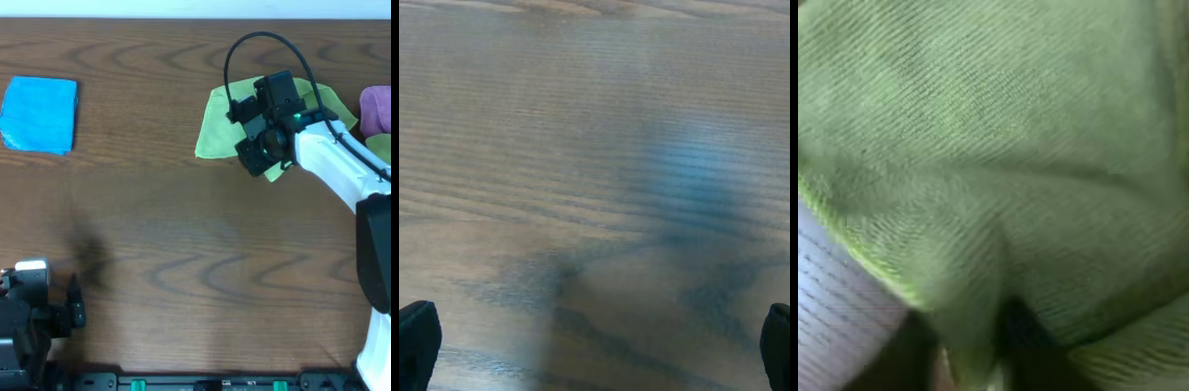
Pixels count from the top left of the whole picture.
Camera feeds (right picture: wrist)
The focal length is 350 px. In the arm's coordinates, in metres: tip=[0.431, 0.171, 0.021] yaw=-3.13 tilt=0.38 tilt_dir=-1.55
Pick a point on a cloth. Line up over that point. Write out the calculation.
Cloth: at (979, 163)
Spot straight below the gripper: (964, 319)
Offset right in the picture ≈ 0.005 m
Offset up in the picture ≈ 0.044 m
Picture right, in the arm's axes = (cos(yaw), sin(yaw)) = (cos(-3.13), sin(-3.13)) = (-1.000, -0.012)
Picture up, in the arm's axes = (-sin(yaw), cos(yaw)) = (0.012, -1.000)
Move = offset right × picture right + offset up × picture up = 0.005 × (-1.000, -0.012) + 0.044 × (0.012, -1.000) = (-0.004, -0.044) m
Target = tip + move = (0.431, 0.171) + (-0.004, -0.044) = (0.427, 0.127) m
Length of the move = √((-0.004)² + (-0.044)²) = 0.044 m
Lined up before moving (within 0.02 m)? 0.044 ≥ 0.02, so no
